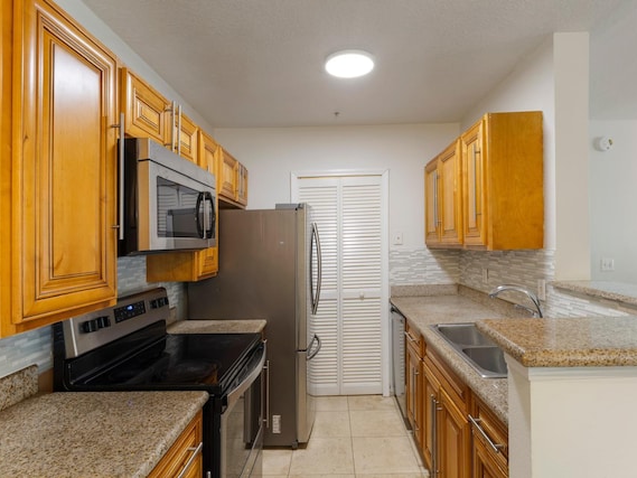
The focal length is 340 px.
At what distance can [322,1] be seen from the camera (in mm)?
1478

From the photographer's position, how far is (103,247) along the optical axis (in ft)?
3.70

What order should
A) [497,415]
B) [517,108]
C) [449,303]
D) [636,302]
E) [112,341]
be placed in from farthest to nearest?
[449,303] > [517,108] > [112,341] > [636,302] > [497,415]

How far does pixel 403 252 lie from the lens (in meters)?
3.07

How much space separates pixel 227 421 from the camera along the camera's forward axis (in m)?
1.34

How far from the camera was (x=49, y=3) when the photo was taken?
3.03 ft

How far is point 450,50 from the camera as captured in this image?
1856 mm

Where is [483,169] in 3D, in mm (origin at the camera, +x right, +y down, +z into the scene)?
(905, -381, 1843)

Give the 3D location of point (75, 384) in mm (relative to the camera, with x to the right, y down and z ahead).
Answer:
(-900, 540, 1292)

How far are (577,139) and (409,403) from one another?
1.94 m

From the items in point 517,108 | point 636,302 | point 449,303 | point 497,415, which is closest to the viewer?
point 497,415

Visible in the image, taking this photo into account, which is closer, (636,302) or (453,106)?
(636,302)

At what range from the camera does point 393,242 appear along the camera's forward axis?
10.1 feet

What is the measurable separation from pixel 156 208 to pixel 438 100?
7.11 feet

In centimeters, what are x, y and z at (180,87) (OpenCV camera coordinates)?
(-93, -103, 234)

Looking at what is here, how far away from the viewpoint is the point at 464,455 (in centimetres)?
134

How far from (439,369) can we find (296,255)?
109 cm

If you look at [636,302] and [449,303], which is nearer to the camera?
[636,302]

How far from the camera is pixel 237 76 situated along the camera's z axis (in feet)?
7.15

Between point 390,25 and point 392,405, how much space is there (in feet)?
8.99

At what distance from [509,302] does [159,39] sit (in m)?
2.52

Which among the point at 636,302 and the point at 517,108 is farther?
the point at 517,108

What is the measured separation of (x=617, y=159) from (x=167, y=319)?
12.7 feet
